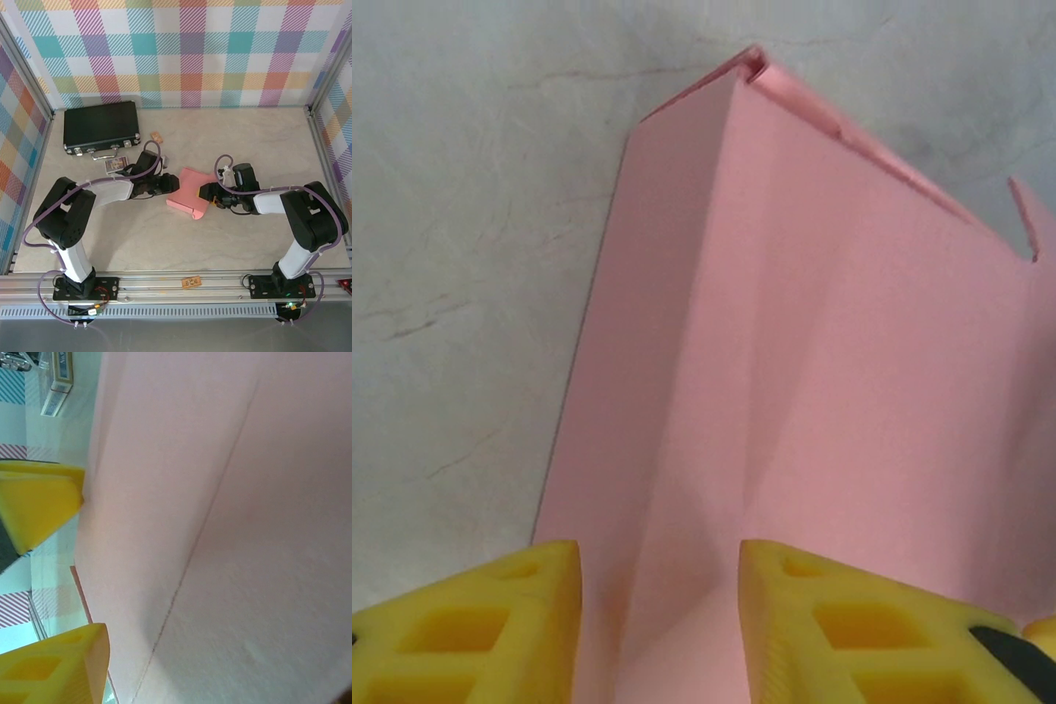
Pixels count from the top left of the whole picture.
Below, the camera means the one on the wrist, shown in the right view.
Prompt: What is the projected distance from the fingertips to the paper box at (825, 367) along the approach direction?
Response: 3 centimetres

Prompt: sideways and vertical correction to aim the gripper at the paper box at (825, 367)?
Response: right 3 centimetres, then up 2 centimetres

